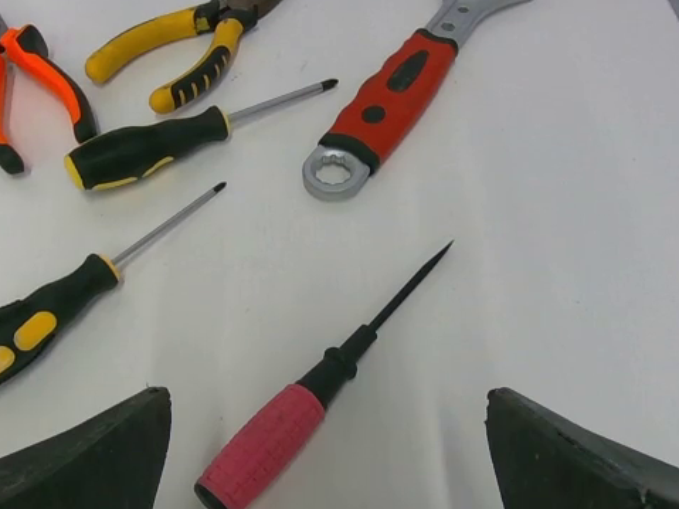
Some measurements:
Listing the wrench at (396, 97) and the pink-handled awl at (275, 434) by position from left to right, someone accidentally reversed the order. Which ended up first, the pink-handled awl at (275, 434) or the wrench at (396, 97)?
the wrench

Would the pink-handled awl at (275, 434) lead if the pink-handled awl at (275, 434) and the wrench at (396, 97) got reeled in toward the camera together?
yes

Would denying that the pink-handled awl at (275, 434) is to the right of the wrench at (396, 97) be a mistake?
no

